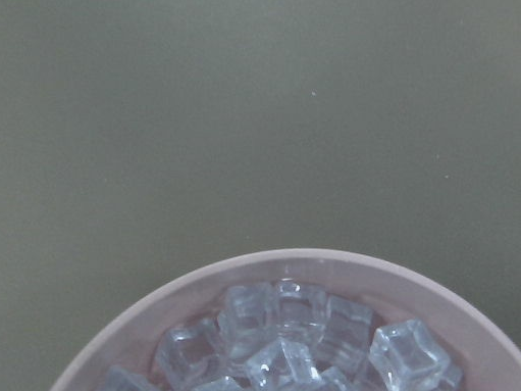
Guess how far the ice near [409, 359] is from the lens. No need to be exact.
19 cm
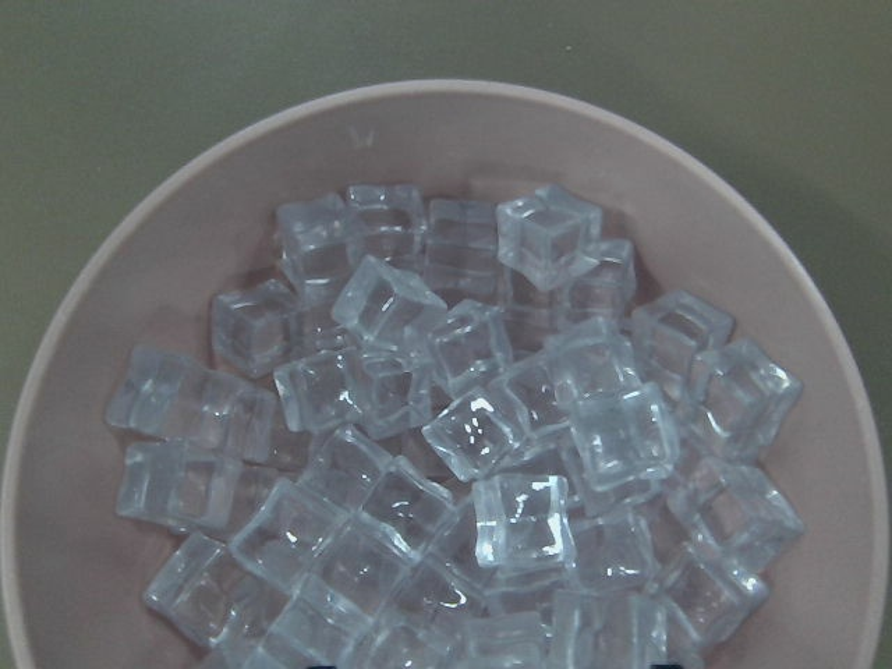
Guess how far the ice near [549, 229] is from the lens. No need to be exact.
18 cm
